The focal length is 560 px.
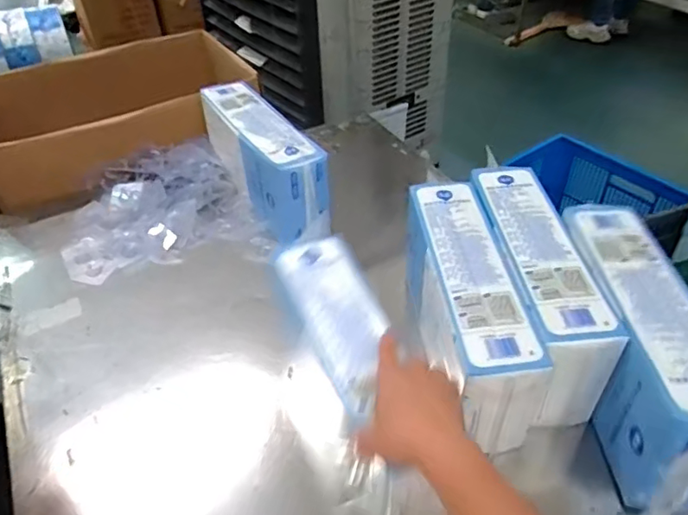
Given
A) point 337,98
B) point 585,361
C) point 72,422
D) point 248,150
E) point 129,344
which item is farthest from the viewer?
point 337,98

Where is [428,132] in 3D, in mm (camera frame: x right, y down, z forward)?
(227, -336, 1503)

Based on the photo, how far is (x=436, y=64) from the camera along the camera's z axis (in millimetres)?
1382

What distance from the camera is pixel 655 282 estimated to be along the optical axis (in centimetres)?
60.7

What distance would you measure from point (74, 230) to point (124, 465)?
440mm

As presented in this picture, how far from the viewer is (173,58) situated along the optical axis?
1.280 m

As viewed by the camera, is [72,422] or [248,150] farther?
[248,150]

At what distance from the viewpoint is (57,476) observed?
638mm

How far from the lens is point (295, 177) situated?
2.690 ft

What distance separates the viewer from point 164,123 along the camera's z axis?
3.462 ft

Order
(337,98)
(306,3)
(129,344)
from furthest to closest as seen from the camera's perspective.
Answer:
1. (337,98)
2. (306,3)
3. (129,344)

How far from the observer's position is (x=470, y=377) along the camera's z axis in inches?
21.51

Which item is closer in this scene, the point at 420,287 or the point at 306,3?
the point at 420,287

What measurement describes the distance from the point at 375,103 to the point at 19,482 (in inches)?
42.04

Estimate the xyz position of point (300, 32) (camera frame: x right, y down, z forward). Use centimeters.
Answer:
(-9.5, -49.1, 122.0)

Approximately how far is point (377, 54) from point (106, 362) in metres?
0.887

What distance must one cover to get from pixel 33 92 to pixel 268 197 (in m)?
0.697

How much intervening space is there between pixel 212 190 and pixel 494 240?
0.534 m

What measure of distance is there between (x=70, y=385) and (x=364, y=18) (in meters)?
0.916

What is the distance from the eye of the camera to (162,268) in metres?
0.901

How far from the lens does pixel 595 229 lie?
0.674 meters

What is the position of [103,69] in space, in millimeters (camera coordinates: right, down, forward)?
(-537, -420, 1248)

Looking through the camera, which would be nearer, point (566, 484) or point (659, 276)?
point (659, 276)
